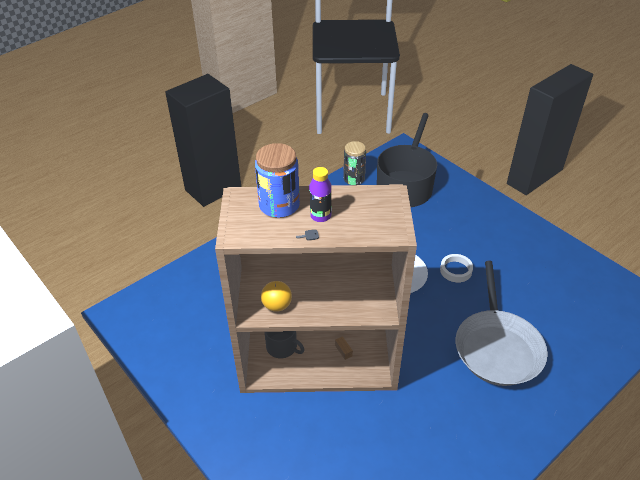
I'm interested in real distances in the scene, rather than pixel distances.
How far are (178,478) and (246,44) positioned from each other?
7.502ft

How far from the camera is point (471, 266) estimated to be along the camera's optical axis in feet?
6.478

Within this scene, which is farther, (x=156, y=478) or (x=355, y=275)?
(x=156, y=478)

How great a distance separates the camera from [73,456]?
4.653 ft

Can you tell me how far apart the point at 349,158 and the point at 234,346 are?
890 mm

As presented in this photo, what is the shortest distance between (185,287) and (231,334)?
0.485 meters

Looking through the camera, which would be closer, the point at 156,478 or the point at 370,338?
the point at 370,338

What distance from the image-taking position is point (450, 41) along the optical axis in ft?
14.142

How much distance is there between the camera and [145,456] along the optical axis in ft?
7.400

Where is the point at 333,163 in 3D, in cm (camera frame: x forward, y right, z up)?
(340.2, 7.0, 39.8)

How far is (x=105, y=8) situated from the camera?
4598 millimetres

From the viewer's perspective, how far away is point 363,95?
3.858 meters

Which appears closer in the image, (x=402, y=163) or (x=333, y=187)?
(x=333, y=187)

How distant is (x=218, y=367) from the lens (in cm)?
175.4

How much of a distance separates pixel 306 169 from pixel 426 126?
759 mm

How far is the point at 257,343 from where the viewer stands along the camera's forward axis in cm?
178.9

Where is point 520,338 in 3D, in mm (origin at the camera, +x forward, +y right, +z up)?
(1808, 554, -272)
